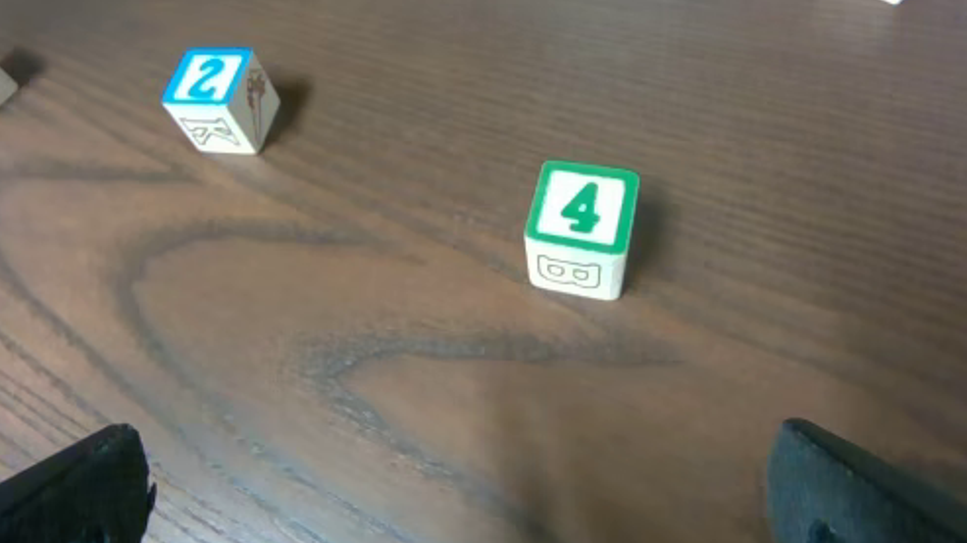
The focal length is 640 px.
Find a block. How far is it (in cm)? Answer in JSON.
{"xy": [577, 236], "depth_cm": 18.4}
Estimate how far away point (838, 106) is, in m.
0.226
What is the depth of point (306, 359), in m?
0.211
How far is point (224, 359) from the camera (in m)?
0.216
